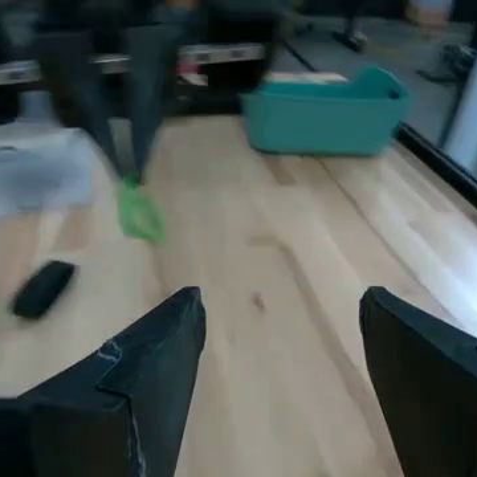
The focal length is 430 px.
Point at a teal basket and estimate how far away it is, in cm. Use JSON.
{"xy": [331, 119], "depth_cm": 50.3}
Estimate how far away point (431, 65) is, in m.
3.881
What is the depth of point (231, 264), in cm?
36.8
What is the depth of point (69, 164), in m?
0.389
